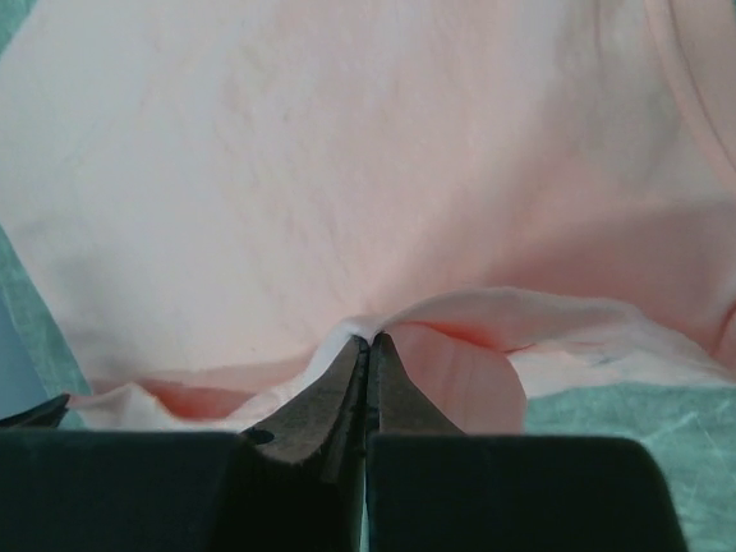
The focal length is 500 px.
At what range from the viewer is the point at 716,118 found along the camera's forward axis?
0.18m

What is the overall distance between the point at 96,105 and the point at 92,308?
224 mm

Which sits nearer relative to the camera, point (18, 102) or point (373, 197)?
point (373, 197)

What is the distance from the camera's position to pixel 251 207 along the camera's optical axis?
345 mm

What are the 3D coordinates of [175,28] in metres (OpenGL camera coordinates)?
(-0.123, 0.159, -0.327)

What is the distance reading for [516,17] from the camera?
0.699ft

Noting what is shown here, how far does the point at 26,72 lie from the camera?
1.458ft

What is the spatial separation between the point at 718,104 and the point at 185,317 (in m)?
0.40

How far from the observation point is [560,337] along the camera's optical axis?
22.6cm

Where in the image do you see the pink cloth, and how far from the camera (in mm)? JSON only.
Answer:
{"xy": [354, 170], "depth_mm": 288}

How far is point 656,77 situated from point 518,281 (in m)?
0.11

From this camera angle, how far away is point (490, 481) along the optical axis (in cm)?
3.1

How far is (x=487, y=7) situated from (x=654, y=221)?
11.8 centimetres

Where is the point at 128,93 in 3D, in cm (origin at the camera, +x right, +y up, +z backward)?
(-17.7, 13.5, -37.7)

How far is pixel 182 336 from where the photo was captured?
45.1 cm

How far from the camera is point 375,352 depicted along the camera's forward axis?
124mm

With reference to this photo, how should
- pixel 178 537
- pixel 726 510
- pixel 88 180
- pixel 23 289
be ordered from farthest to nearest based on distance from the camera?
1. pixel 23 289
2. pixel 88 180
3. pixel 726 510
4. pixel 178 537

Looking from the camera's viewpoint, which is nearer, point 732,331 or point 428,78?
point 732,331
